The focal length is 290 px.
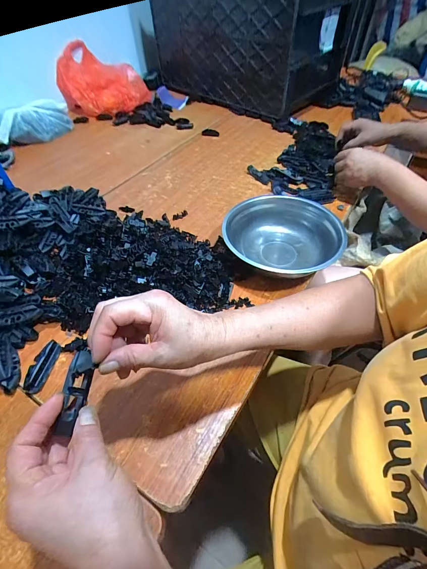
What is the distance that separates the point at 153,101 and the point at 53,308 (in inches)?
37.66

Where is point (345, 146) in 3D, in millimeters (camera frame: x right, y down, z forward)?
(335, -349, 739)

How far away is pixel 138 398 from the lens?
372 mm

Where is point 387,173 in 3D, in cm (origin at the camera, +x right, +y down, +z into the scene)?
(34.5, -22.1, 58.1)

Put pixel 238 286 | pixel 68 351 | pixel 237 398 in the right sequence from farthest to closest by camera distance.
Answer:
1. pixel 238 286
2. pixel 68 351
3. pixel 237 398

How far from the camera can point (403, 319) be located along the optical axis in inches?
11.54

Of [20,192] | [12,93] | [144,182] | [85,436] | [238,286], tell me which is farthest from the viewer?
[12,93]

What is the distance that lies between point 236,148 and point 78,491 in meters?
0.854

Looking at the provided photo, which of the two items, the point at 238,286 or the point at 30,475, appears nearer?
the point at 30,475

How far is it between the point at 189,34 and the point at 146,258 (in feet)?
3.363

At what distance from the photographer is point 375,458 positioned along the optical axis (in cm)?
22.2

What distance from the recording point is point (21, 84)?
939 mm

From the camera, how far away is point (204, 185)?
2.349ft

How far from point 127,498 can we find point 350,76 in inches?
60.39

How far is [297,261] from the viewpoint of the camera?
1.752 feet

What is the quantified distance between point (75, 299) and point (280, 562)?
42.5 cm

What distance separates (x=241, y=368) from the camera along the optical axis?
397 mm

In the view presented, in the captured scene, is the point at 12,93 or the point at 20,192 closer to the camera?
the point at 20,192

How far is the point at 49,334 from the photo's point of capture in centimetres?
44.1

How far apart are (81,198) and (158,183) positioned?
18.7 cm

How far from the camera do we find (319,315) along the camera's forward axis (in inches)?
12.61

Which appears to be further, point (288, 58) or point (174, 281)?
point (288, 58)

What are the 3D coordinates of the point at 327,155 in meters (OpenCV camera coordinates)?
(0.306, -0.347, 0.784)
